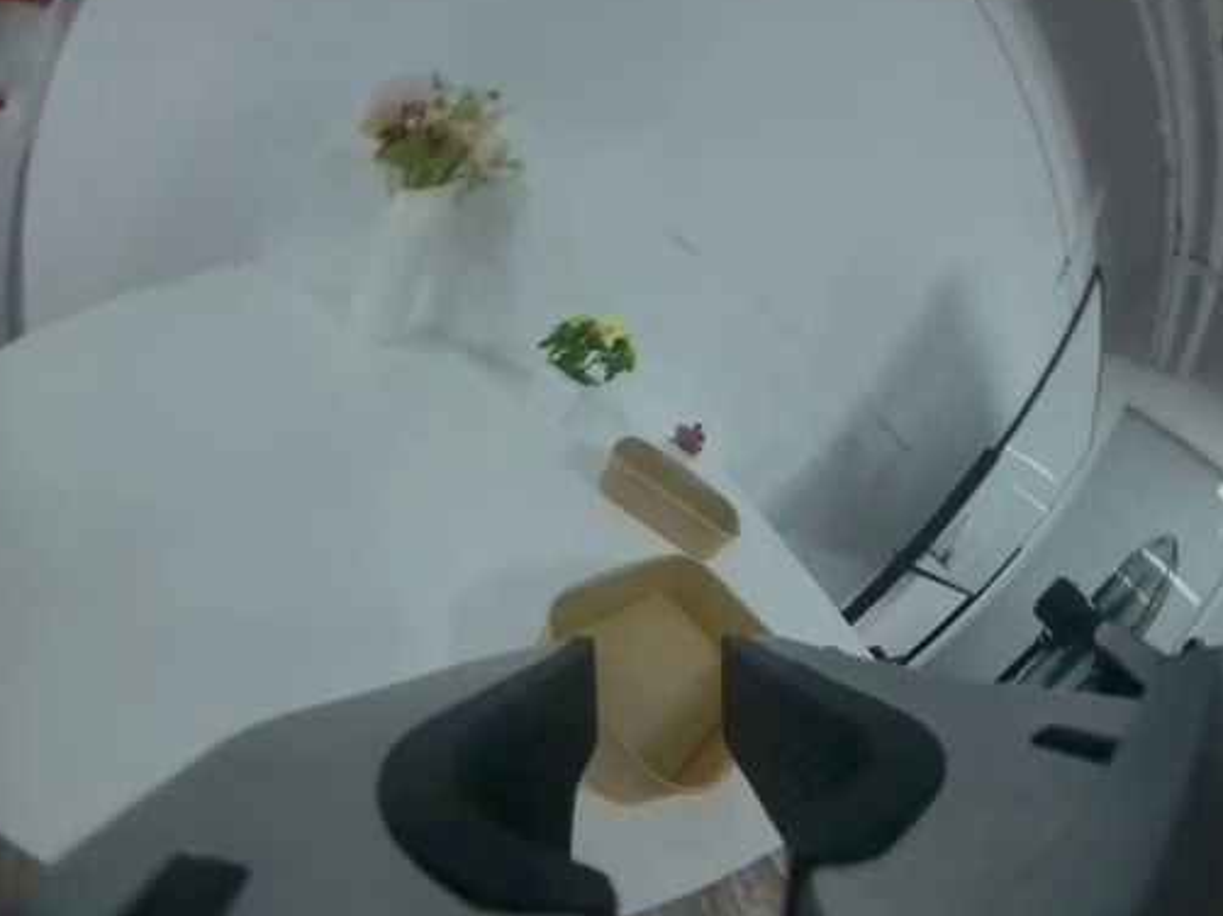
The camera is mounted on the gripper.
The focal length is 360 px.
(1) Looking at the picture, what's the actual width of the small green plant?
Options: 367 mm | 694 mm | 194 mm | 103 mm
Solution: 103 mm
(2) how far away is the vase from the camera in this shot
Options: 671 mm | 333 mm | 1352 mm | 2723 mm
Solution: 333 mm
